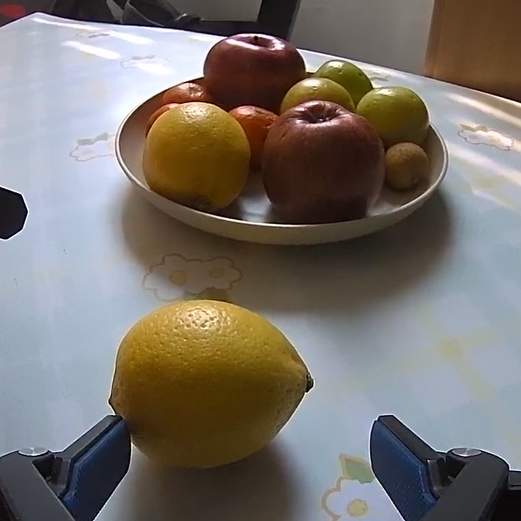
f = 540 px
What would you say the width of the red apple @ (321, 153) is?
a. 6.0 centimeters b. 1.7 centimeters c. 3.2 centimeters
a. 6.0 centimeters
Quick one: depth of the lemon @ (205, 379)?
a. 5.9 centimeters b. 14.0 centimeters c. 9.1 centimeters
b. 14.0 centimeters
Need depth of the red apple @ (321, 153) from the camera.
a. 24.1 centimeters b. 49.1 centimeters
a. 24.1 centimeters
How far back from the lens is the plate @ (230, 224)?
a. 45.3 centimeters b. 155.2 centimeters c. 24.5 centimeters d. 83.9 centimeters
c. 24.5 centimeters
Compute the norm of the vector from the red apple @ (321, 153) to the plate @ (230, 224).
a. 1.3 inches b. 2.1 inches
b. 2.1 inches
